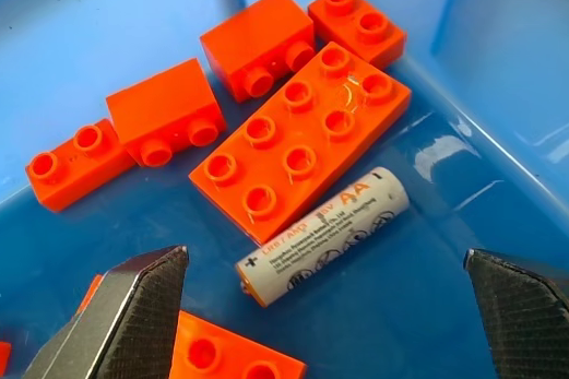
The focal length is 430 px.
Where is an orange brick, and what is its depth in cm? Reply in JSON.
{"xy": [298, 137], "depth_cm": 12.6}
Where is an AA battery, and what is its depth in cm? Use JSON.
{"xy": [322, 236], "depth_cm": 11.3}
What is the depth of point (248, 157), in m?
0.126
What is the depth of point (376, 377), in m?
0.107
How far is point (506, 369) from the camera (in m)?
0.083
